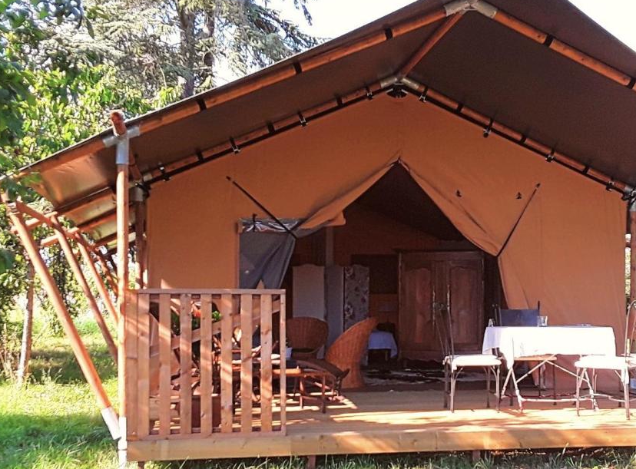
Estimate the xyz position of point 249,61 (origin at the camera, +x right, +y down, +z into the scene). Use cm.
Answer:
(-158, -398, 1695)

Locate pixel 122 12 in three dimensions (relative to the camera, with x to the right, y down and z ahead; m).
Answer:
(-4.33, -4.92, 16.35)

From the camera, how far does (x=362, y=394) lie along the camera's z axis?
7.47 meters

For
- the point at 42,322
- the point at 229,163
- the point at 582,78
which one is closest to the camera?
the point at 582,78

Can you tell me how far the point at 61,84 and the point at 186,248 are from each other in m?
3.52

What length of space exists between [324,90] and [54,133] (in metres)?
3.96

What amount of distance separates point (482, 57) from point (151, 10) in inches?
477

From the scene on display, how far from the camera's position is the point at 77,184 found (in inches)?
246

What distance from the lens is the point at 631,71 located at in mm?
5592

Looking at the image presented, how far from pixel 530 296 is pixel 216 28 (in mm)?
12133

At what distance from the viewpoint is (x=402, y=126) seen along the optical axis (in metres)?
7.66

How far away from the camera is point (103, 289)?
745 cm

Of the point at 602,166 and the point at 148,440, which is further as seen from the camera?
the point at 602,166

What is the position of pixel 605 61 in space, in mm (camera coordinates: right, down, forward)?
(2176, -1313, 5617)

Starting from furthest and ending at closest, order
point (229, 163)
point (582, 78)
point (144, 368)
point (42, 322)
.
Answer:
1. point (42, 322)
2. point (229, 163)
3. point (582, 78)
4. point (144, 368)

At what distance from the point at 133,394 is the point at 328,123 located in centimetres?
366

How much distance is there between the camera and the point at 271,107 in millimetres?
6593

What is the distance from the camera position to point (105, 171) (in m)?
6.10

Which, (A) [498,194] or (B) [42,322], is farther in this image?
(B) [42,322]

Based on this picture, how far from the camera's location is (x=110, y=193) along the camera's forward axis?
7062 mm

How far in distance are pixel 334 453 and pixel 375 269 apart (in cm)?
628

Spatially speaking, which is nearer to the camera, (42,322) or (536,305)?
(536,305)

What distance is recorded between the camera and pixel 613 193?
8060 mm
